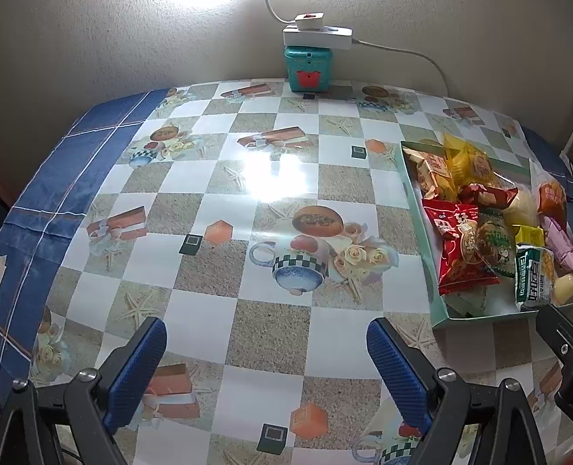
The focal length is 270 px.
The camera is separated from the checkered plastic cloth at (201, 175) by 32.9 cm.
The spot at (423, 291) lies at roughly 23.3 cm from the camera.
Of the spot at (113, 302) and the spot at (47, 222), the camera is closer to the spot at (113, 302).
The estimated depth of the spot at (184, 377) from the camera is 19.1 cm.
